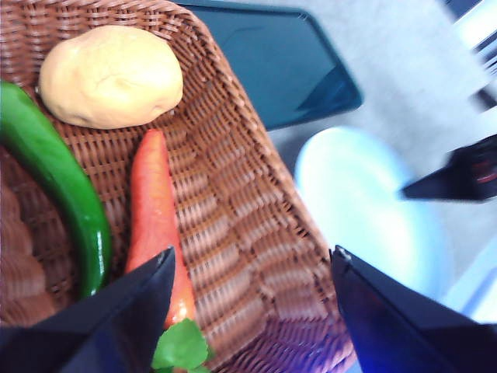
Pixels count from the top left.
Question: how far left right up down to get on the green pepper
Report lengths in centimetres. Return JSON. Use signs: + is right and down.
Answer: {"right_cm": -11.7, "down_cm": -0.7}

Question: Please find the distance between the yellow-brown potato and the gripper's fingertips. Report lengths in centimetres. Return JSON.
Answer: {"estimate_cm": 15.6}

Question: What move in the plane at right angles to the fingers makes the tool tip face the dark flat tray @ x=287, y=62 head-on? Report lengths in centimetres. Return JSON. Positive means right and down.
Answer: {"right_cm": 4.1, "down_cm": -6.3}

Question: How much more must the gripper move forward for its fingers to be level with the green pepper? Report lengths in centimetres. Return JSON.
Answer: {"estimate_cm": 8.2}

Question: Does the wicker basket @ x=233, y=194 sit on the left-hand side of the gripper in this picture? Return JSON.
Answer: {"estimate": true}

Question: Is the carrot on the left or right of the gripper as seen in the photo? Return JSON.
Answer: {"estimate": "left"}

